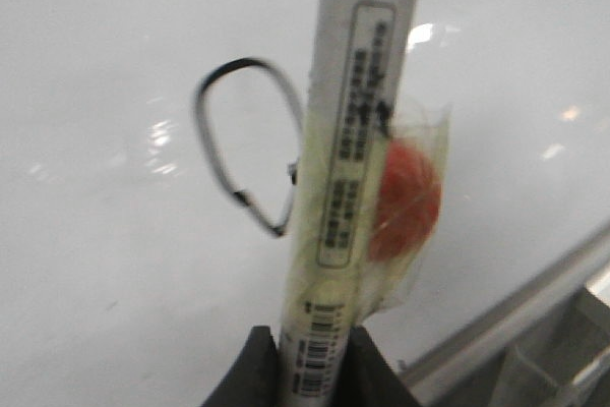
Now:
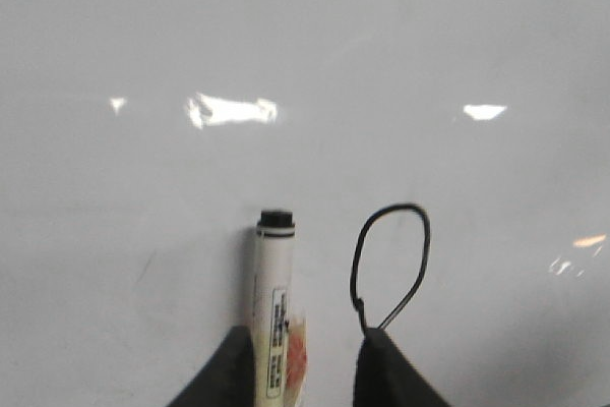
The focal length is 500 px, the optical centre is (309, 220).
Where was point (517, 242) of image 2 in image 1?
[416, 65]
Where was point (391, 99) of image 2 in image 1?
out of view
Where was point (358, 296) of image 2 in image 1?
[238, 190]
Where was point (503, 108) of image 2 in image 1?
out of view
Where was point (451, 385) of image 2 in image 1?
hidden
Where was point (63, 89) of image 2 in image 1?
out of view
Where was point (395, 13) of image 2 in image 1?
out of view
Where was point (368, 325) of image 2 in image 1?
[268, 221]
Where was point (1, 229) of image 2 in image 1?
out of view
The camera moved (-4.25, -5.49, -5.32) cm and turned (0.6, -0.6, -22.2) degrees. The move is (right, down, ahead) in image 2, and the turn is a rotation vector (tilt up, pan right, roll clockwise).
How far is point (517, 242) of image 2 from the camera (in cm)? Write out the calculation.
Match in image 1: (416, 65)
Lens distortion: small
With the camera's turn undone = (416, 65) rotated by (-0.6, 0.6, 22.2) degrees = (471, 123)
Parallax in y = 123 − 242 = -119 px
Pixels from centre = 123 − 220 = -97 px
Depth = (focal length × move down − pixels from centre × move ahead) / parallax = (500 × (-5.49) − (-97) × (-5.32)) / (-119) = (-2745 − 516.04) / (-119) = -3261.04 / (-119) = 27.4 cm
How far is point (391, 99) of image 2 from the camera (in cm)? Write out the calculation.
Match in image 1: out of view, so can't triangulate
Depth by eye ≈ 22.7 cm
